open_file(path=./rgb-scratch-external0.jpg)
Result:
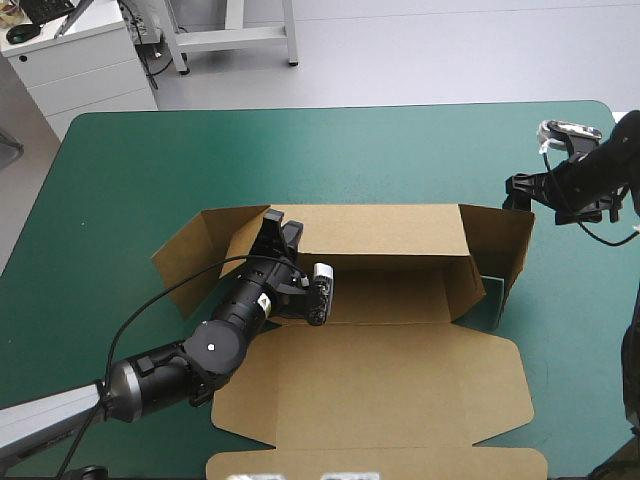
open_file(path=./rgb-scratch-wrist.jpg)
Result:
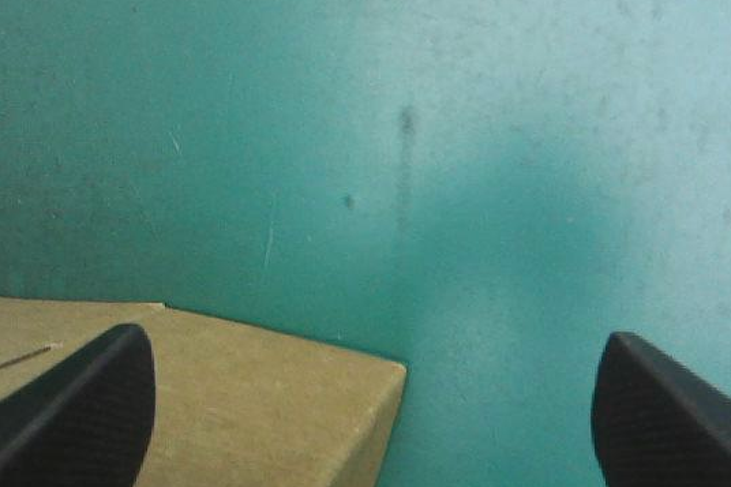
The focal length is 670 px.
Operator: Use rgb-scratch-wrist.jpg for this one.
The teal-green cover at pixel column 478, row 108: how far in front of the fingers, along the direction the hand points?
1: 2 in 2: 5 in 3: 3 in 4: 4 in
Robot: 2
